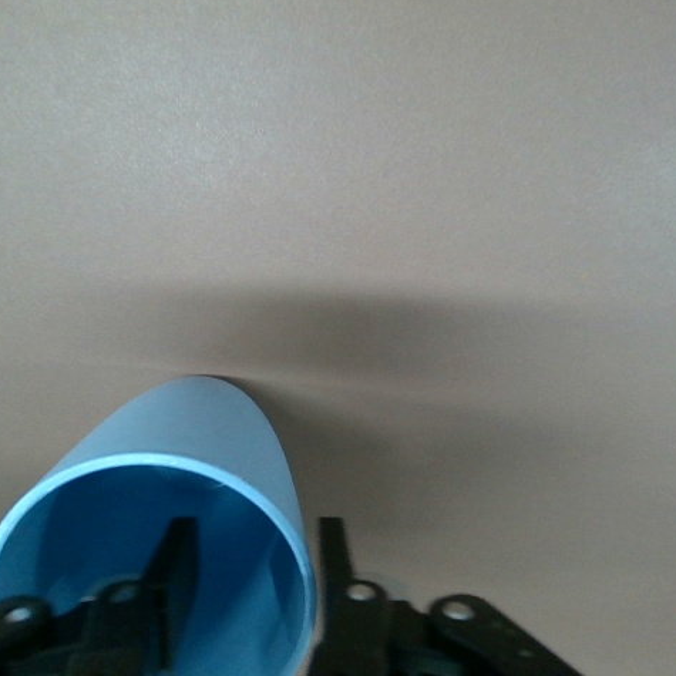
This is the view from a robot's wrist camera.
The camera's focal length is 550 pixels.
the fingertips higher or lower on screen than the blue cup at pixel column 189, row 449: lower
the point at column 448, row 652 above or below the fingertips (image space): below
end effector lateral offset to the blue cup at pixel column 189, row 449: 14 mm left
